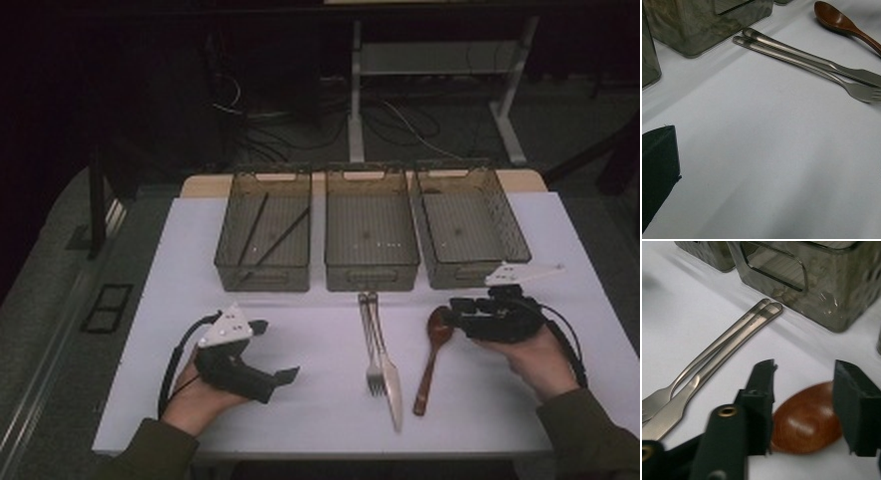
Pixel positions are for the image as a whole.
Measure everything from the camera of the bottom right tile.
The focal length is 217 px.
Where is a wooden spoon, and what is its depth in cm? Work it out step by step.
Position in the image: (805, 422)
Edge pixels: (797, 392), (809, 453)
Span in pixels = sqrt((809 - 797)^2 + (453 - 392)^2) = 62 px
True span: about 4.0 cm
Depth = focal length * true span / span in pixels = 217 * 4.0 / 62 = 14.0 cm
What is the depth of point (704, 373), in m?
0.188
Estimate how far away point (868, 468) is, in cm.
12.8
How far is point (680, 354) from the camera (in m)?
0.213
